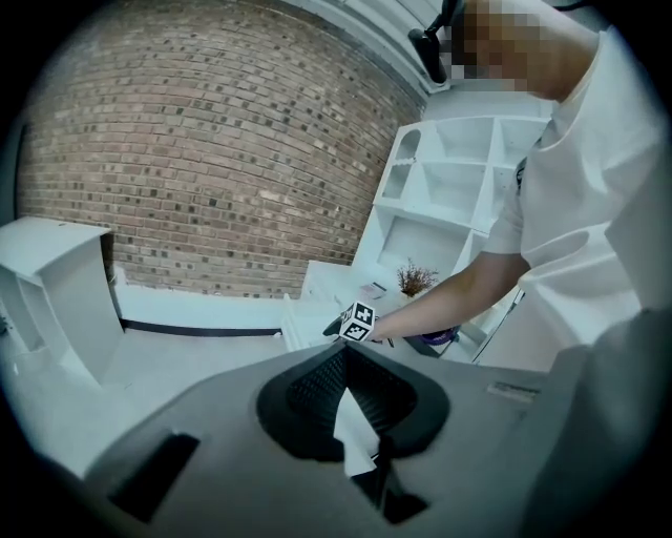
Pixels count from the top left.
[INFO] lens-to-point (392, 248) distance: 1315 millimeters
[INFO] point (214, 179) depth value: 700 millimeters
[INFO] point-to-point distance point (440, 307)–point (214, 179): 1191 millimeters
